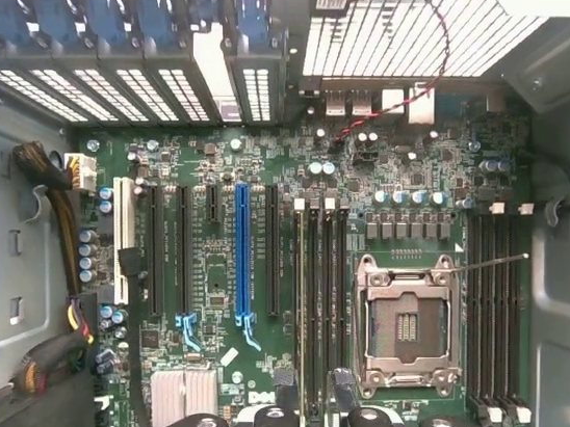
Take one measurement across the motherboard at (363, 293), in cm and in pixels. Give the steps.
True size ≈ 30.8 cm
Edge pixels: (101, 320), (528, 277)
Apparent size = √((528 - 101)² + (320 - 277)²) = 429 px
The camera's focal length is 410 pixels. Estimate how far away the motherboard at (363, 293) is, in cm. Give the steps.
Depth = focal length · true size / apparent size = 410 · 30.8 / 429 = 29.4 cm
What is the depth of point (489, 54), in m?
0.23
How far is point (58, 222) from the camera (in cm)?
27.1
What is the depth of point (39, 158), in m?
0.22
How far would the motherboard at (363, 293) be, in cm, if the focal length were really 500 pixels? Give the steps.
Depth = focal length · true size / apparent size = 500 · 30.8 / 429 = 35.9 cm
